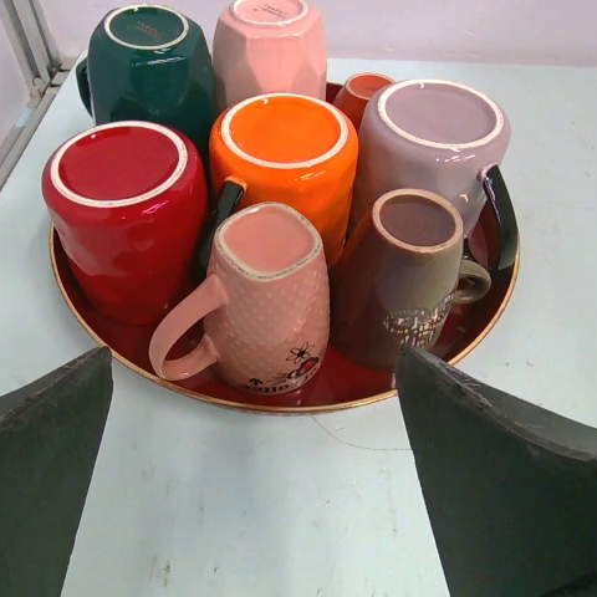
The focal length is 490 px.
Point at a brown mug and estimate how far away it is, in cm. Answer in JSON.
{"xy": [401, 268], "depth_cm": 21.6}
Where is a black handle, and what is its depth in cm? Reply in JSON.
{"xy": [233, 192], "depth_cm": 25.3}
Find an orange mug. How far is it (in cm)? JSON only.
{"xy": [285, 148], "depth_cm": 25.7}
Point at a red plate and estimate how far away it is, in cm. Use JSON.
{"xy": [343, 384], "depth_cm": 25.9}
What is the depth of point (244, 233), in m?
0.21
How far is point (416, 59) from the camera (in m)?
0.49
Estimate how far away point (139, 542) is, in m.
0.22
